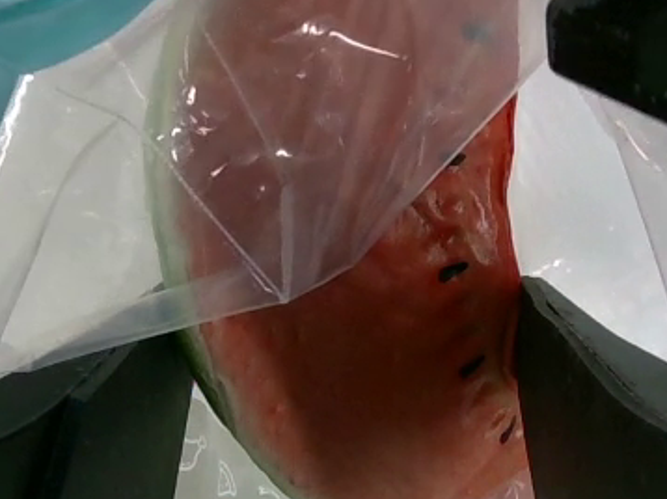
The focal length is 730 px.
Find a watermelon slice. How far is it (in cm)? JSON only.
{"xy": [369, 393], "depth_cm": 12.5}
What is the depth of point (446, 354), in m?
0.129
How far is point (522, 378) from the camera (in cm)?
13.4
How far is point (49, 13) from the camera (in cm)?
21.5
